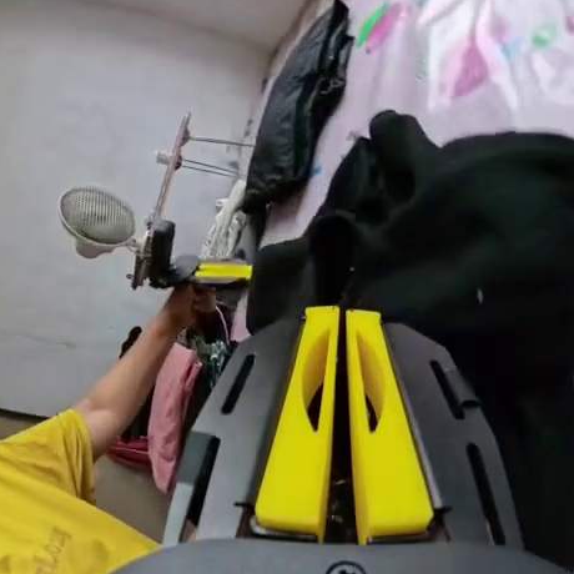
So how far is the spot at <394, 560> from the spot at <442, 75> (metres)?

0.597 m

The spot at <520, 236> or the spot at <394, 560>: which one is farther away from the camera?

the spot at <520, 236>

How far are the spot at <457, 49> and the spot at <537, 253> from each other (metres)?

0.430 m

